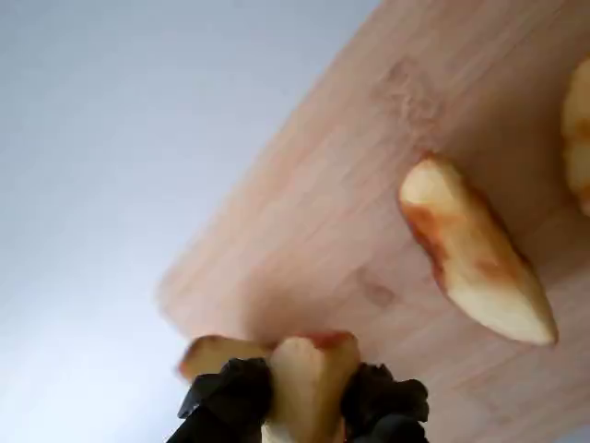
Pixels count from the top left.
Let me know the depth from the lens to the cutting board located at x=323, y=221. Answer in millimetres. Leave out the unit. 156
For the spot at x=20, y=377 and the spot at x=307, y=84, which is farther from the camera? spot at x=20, y=377
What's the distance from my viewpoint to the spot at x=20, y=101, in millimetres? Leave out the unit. 200
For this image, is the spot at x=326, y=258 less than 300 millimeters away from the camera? Yes.
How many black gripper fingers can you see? Two fingers
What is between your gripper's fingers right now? A pale, yellowish piece with a reddish-brown edge that looks like a slice of apple.
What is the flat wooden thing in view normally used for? It is normally used as a surface for cutting and preparing food.
